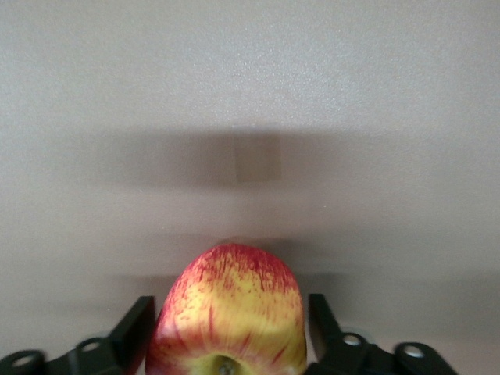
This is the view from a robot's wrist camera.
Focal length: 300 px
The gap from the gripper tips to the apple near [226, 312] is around 57 millimetres.
